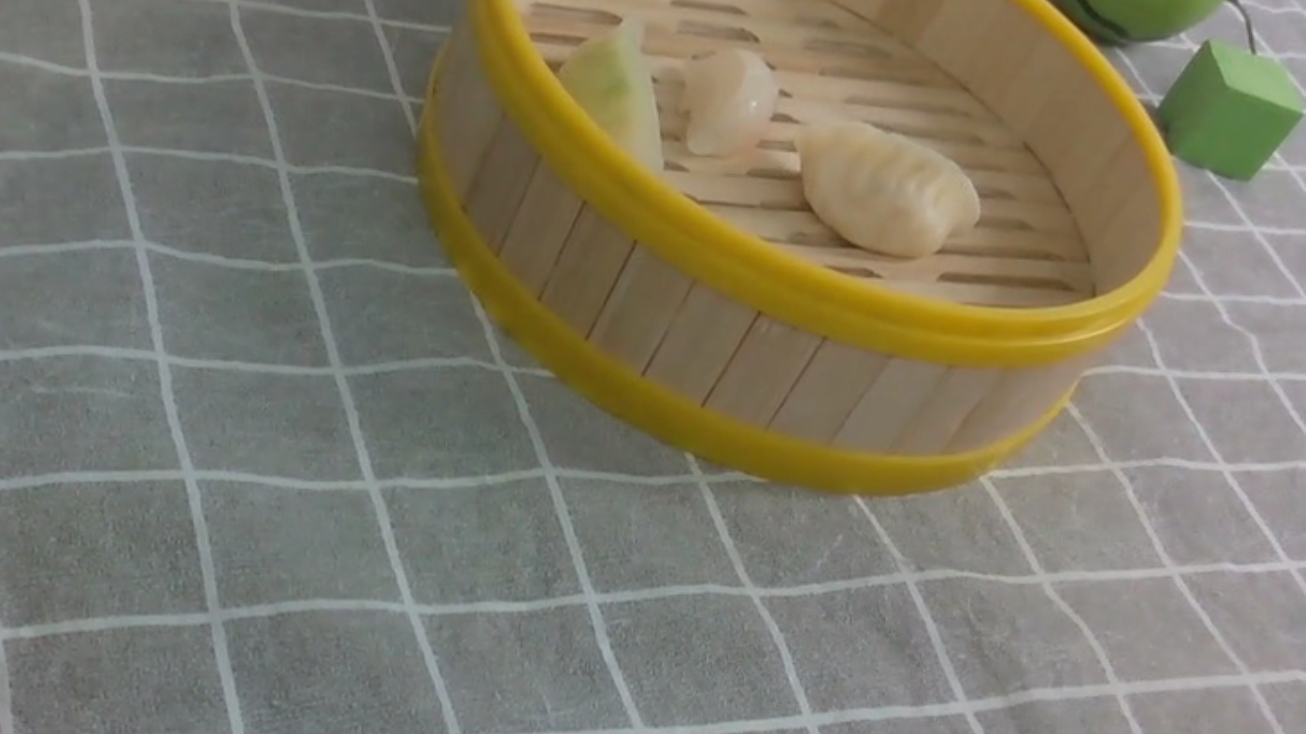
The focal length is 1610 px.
<question>How long do you think the cream dumpling near (888, 192) is? Tell me briefly.</question>
<answer>My estimate is 5.7cm.</answer>
<question>How wide does the cream dumpling near (888, 192) measure? Tell me briefly.</question>
<answer>3.6cm or so.</answer>
<question>Work out how far the cream dumpling near (888, 192) is from the camera's viewpoint. Tell me briefly.</question>
<answer>The cream dumpling near (888, 192) sits about 48.0cm away.</answer>
<question>Find the depth of the green dumpling near (614, 86). Tell me briefly.</question>
<answer>Estimated at 46.9cm.</answer>
